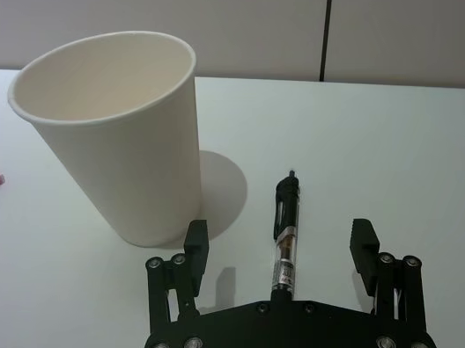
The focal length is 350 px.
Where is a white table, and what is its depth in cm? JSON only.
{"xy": [451, 147], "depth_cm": 28.5}
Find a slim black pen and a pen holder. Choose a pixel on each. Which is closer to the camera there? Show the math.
Slim black pen: pixel (287, 210), depth ≈ 23.0 cm
Pen holder: pixel (114, 138), depth ≈ 14.8 cm
Compare the depths: 14.8 < 23.0
Answer: pen holder
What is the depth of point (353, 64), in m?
0.353
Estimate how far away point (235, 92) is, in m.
0.355
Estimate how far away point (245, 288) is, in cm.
20.4
